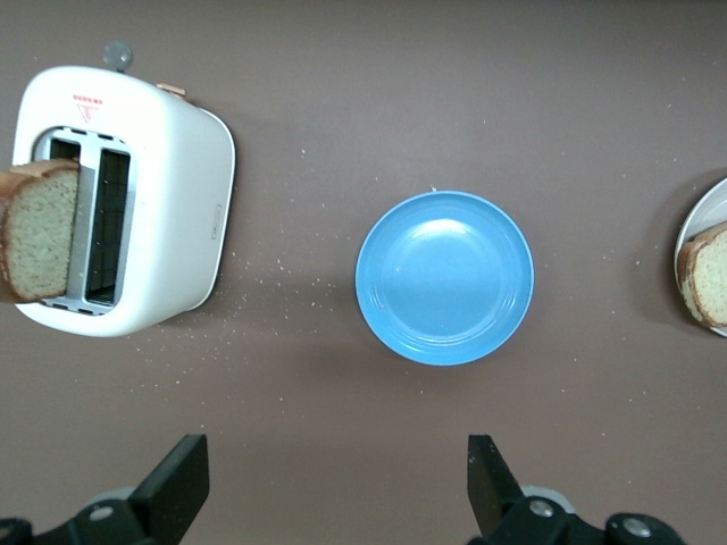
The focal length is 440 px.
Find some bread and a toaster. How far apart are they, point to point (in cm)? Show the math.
Bread: pixel (39, 192), depth ~ 31.6 cm
Toaster: pixel (155, 156), depth ~ 34.9 cm
Offset across the image ~ 7.7 cm
Depth offset = 34.9 - 31.6 = 3.3 cm
Total distance = sqrt(offset across the image**2 + depth offset**2) = sqrt(7.7**2 + 3.3**2) = 8.4 cm
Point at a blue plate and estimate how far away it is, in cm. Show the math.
Position in the image: (445, 275)
Edges: (356, 278), (533, 278)
Span in pixels = 533 - 356 = 177 px
True span ~ 19.9 cm
Depth = focal length * true span / span in pixels = 440 * 19.9 / 177 = 49.5 cm
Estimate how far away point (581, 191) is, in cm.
50.0
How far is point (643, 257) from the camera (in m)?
0.509
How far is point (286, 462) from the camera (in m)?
0.560
